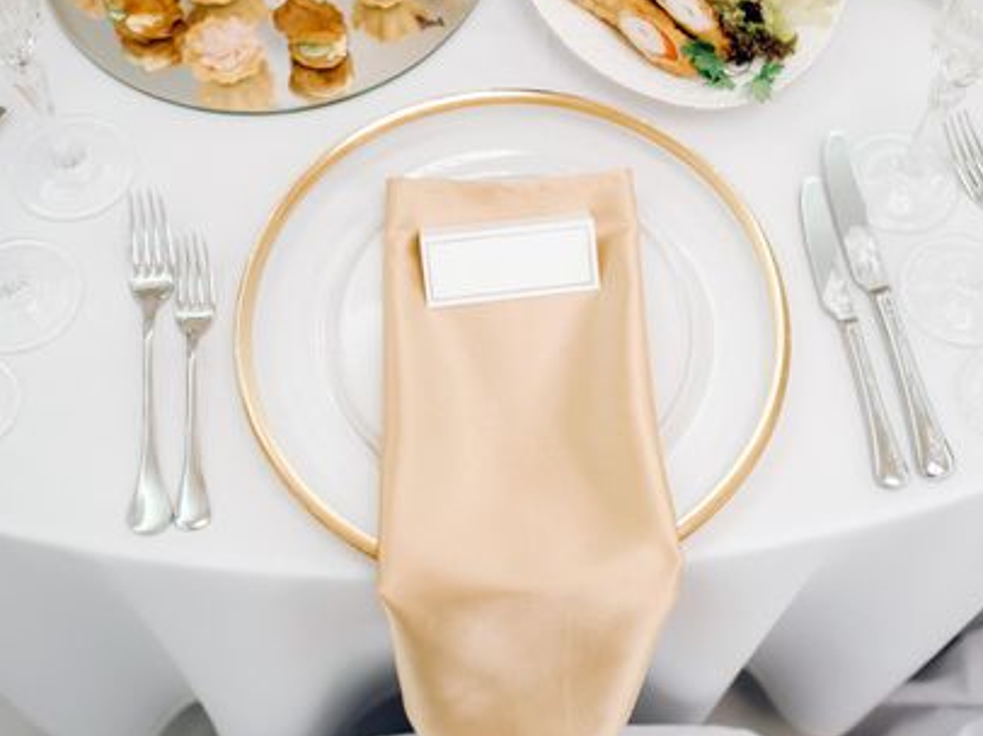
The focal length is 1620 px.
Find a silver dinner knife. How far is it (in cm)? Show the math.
Location: (884, 303)
Opposite edges: (829, 136), (940, 475)
Apparent span = √((940 - 829)² + (475 - 136)²) = 357 px
Actual span ≈ 22.1 cm
Distance from the camera = focal length × actual span / apparent span = 1620 × 22.1 / 357 = 100.3 cm
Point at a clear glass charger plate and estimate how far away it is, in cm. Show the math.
Location: (502, 141)
Opposite edges: (240, 306), (783, 286)
Apparent span = √((783 - 240)² + (306 - 286)²) = 543 px
Actual span ≈ 33.0 cm
Distance from the camera = focal length × actual span / apparent span = 1620 × 33.0 / 543 = 98.5 cm
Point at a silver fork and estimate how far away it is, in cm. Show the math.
Location: (148, 303)
Opposite edges: (148, 533), (151, 192)
Apparent span = √((151 - 148)² + (533 - 192)²) = 341 px
Actual span ≈ 20.8 cm
Distance from the camera = focal length × actual span / apparent span = 1620 × 20.8 / 341 = 98.8 cm
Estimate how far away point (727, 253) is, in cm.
100.7
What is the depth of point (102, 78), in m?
1.087
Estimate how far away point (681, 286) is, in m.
0.997
